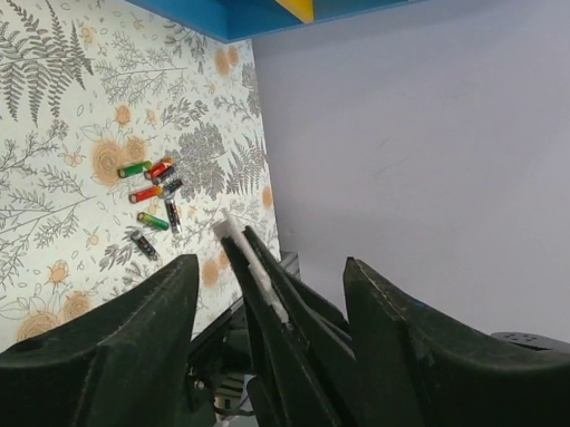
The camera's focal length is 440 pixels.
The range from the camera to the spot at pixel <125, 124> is 0.450 metres.
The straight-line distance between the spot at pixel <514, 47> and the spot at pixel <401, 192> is 0.272 metres.
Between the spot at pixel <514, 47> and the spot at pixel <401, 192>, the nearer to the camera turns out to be the spot at pixel <514, 47>.
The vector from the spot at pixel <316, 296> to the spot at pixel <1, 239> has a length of 0.257 metres.
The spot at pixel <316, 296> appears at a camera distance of 0.212 metres.
